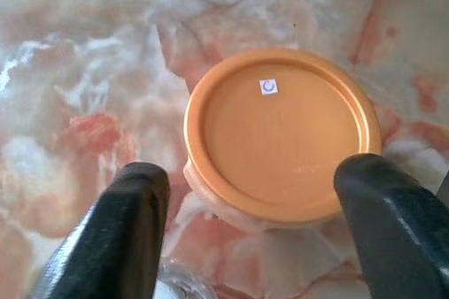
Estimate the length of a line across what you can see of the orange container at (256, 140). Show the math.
True span ≈ 12.1 cm
Edge pixels: (184, 140), (381, 140)
Span in pixels = 381 - 184 = 197 px
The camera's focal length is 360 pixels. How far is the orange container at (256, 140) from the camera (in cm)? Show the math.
Depth = focal length * true span / span in pixels = 360 * 12.1 / 197 = 22.1 cm
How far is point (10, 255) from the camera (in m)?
0.233
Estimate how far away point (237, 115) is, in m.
0.226
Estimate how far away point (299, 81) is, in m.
0.239
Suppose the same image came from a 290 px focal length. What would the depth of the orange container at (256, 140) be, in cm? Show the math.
Depth = focal length * true span / span in pixels = 290 * 12.1 / 197 = 17.8 cm
